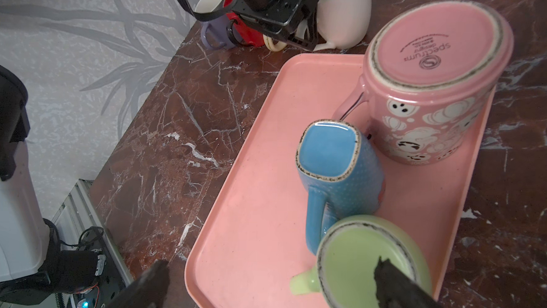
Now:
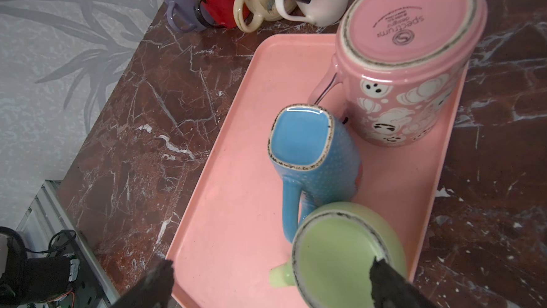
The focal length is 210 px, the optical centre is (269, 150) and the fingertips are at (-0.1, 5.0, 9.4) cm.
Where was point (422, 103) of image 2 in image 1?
[448, 123]
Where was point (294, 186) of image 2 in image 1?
[320, 197]
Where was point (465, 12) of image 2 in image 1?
[492, 41]
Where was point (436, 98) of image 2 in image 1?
[462, 120]
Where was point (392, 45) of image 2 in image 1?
[419, 69]
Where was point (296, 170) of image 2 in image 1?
[322, 181]
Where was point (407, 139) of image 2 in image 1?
[431, 158]
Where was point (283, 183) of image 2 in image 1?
[309, 193]
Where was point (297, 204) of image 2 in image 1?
[321, 215]
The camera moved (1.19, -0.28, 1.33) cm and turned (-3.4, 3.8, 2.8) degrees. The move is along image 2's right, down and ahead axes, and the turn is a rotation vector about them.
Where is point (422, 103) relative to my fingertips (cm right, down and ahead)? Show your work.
Same point in image 1: (448, 123)
Lens distortion: small
Without the rotation = (448, 123) rotated by (3.4, -3.8, -2.8) degrees = (425, 104)
Shift in x = 425 − 422 = 3 px, too small to triangulate
Depth ≈ 15.1 cm
Right of the camera ≈ 11.1 cm
Down from the camera ≈ -3.2 cm
Offset = (right, down, depth) − fingertips = (11.1, -3.2, 15.1) − (-0.1, 5.0, 9.4) = (11.2, -8.2, 5.7) cm
Between the fingers? no
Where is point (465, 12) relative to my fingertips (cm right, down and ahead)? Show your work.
Same point in image 1: (492, 41)
Lens distortion: small, but non-square pixels can throw off triangulation
Depth ≈ 12.2 cm
Right of the camera ≈ 11.4 cm
Down from the camera ≈ -7.5 cm
Offset = (right, down, depth) − fingertips = (11.4, -7.5, 12.2) − (-0.1, 5.0, 9.4) = (11.5, -12.5, 2.8) cm
Between the fingers? no
